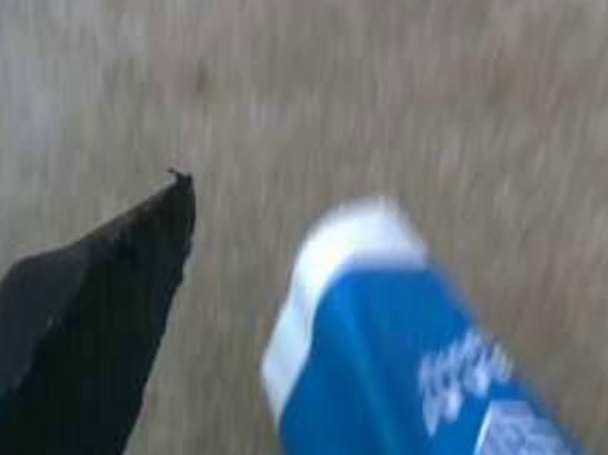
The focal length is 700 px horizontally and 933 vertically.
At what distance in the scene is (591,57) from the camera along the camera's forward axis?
0.27 meters

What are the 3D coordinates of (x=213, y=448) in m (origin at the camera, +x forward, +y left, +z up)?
(0.243, 0.029, -0.056)

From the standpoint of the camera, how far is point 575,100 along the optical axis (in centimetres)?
26.3

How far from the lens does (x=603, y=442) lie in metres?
0.21

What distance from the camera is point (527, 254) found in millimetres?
242

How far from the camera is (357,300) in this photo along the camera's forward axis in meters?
0.18

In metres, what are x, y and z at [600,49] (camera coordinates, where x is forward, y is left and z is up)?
(0.269, -0.122, 0.055)

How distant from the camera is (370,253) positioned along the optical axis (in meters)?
0.19

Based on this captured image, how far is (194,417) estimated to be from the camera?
249mm

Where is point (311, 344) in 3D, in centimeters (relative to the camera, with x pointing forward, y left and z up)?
(19.0, -0.3, -2.4)

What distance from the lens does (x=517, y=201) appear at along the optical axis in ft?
0.82

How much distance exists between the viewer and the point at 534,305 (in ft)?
0.77
